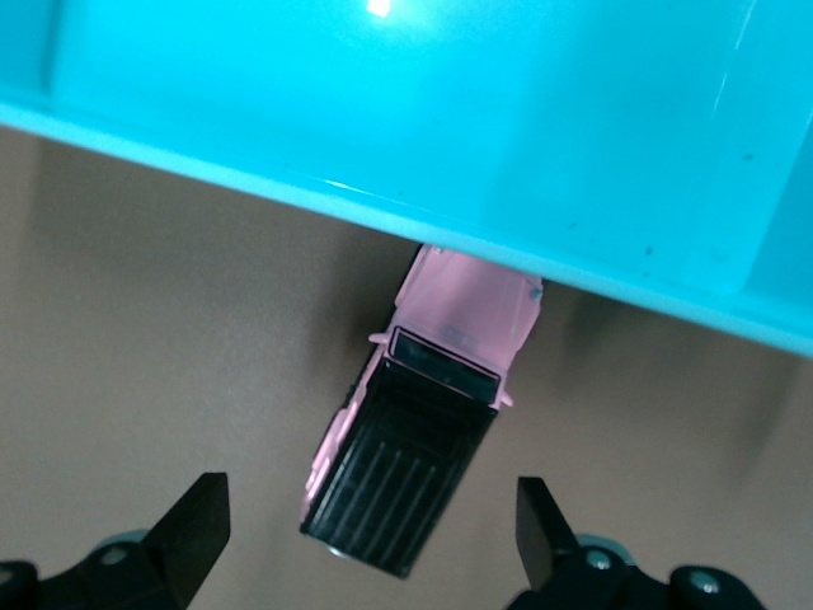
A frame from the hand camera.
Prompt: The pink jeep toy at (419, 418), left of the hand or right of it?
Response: Should be right.

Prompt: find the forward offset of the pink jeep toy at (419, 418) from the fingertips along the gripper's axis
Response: 7 mm or so.

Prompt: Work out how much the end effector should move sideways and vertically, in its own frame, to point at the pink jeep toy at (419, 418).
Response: It's 14 mm right and 21 mm up.

